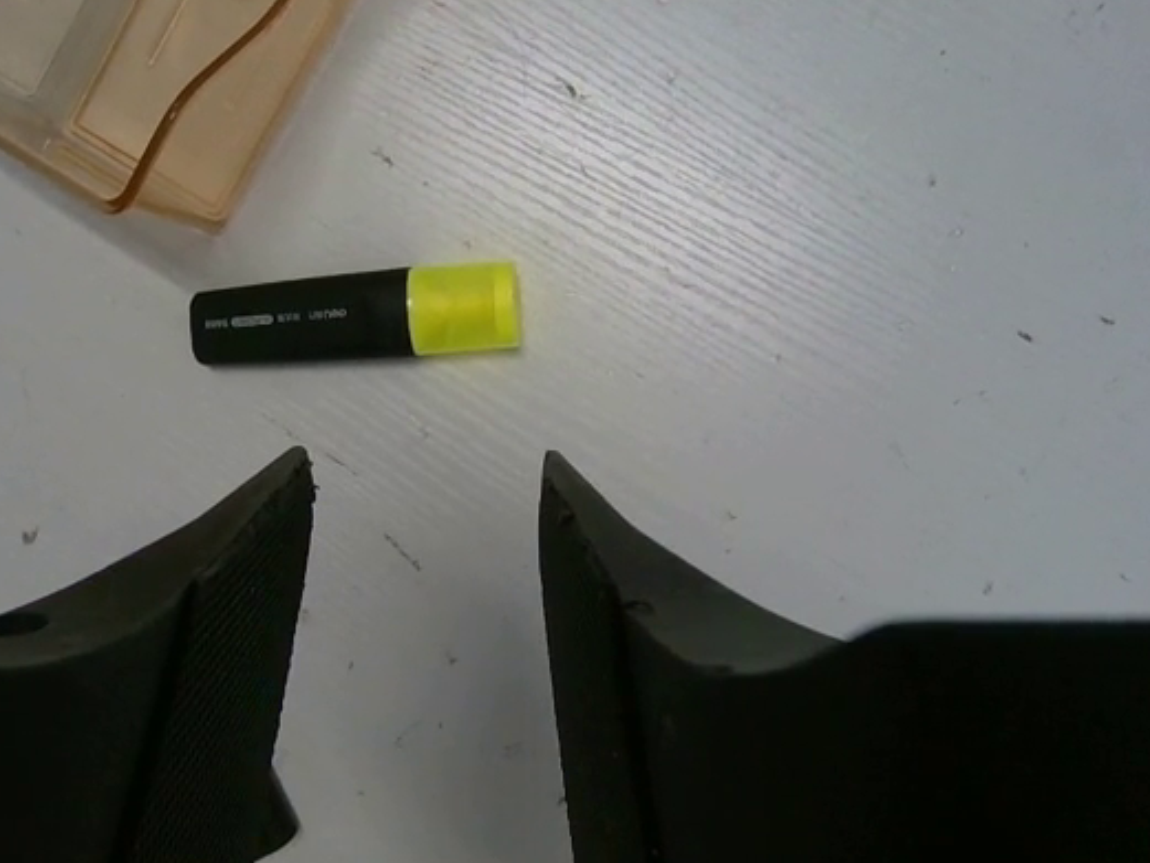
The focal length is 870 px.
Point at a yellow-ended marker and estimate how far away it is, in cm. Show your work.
Pixel: (462, 305)
Endpoints: (190, 324), (519, 305)
Span in the image = √((519 - 190)² + (324 - 305)²) = 330 px
Actual span ≈ 10.6 cm
Distance = focal length × actual span / span in the image = 870 × 10.6 / 330 = 27.9 cm
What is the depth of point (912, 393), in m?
0.251
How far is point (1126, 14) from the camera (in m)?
0.241
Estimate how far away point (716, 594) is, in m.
0.087
